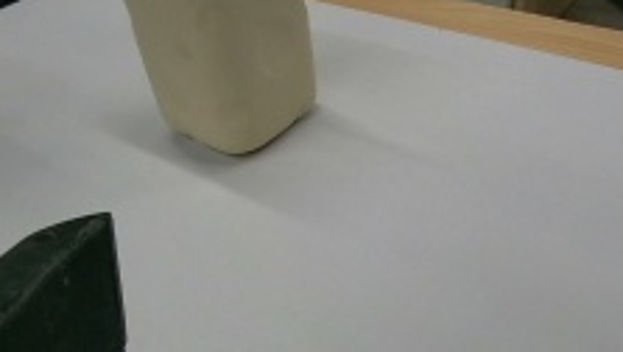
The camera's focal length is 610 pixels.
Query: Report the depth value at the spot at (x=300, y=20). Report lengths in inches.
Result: It's 13.6 in away.
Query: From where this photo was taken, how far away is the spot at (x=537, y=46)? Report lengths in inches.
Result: About 18.3 in from the camera.
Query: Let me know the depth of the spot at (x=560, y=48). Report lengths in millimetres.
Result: Around 458 mm.
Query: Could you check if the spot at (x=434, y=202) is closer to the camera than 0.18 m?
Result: no
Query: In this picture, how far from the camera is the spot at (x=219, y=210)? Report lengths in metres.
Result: Looks like 0.329 m.
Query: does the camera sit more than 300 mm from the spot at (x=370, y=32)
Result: yes
